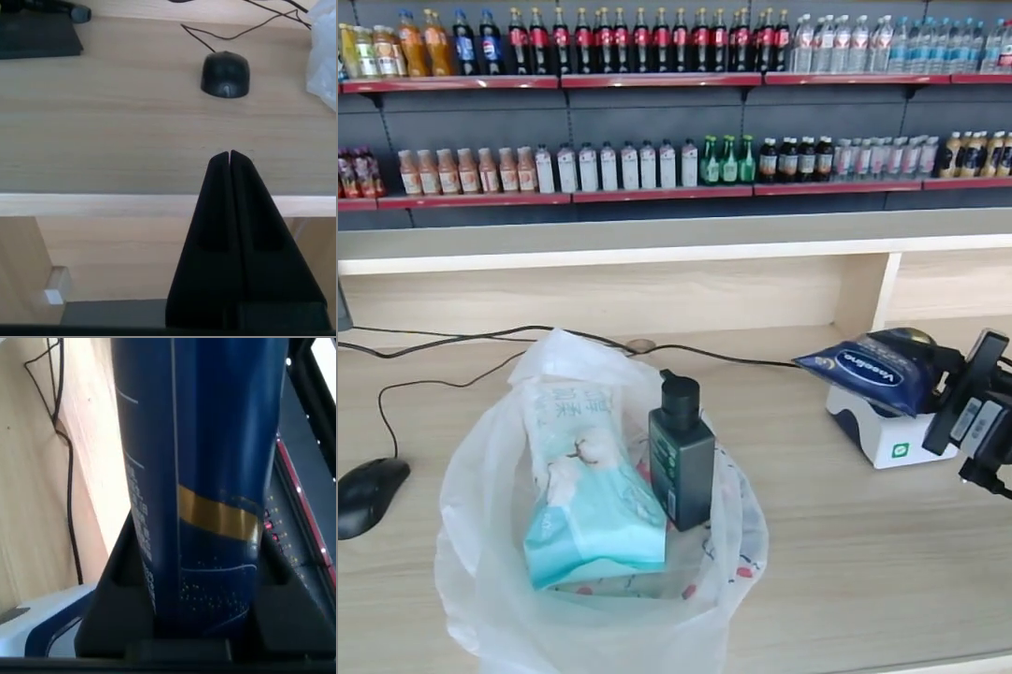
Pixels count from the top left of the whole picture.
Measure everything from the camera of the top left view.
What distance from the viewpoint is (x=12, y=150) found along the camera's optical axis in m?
0.226

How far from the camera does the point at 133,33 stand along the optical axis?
48.5cm

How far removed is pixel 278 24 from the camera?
0.542 metres

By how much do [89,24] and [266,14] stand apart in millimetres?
308

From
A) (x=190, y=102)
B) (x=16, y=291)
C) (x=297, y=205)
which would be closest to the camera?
(x=297, y=205)

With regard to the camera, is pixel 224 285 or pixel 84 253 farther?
pixel 84 253

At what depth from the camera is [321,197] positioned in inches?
7.39

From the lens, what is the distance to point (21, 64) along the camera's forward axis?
370 mm

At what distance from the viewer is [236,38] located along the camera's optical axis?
485mm

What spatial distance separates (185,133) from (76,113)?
0.325ft

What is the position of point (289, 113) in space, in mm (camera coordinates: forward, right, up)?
(291, 119, 53)

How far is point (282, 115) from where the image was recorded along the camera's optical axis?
0.274 m

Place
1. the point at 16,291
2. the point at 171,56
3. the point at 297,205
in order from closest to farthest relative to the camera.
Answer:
the point at 297,205
the point at 171,56
the point at 16,291

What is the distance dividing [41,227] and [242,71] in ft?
2.380

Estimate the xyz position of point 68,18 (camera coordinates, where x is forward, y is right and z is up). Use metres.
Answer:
(0.468, -0.142, 0.217)

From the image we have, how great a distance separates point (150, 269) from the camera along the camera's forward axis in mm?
994

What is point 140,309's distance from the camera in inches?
41.69

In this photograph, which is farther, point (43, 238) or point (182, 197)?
point (43, 238)

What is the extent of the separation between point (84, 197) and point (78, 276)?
0.907 meters

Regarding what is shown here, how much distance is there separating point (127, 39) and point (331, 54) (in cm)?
28.6

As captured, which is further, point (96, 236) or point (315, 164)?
point (96, 236)

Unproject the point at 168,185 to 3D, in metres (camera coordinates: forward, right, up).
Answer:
(0.197, 0.000, -0.012)

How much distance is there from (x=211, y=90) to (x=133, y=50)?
6.02 inches
